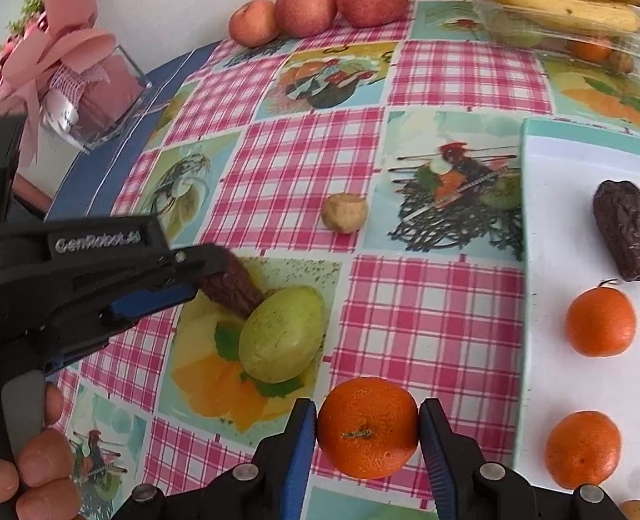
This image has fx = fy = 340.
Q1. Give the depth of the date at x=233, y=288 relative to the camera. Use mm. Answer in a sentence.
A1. The estimated depth of the date at x=233, y=288 from the camera is 189 mm.

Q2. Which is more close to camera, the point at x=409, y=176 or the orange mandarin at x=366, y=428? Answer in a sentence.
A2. Between the orange mandarin at x=366, y=428 and the point at x=409, y=176, the nearer to the camera turns out to be the orange mandarin at x=366, y=428.

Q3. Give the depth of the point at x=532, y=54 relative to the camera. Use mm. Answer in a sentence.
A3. The distance between the lens and the point at x=532, y=54 is 226 mm.

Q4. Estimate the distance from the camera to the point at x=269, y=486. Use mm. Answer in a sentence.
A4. From where the picture was taken, the point at x=269, y=486 is about 66 mm away.

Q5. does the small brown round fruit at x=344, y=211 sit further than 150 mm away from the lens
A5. Yes.

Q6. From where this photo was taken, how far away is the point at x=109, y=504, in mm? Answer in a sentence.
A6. From the lens, the point at x=109, y=504 is about 178 mm away.

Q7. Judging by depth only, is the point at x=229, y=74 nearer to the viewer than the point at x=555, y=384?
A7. No.

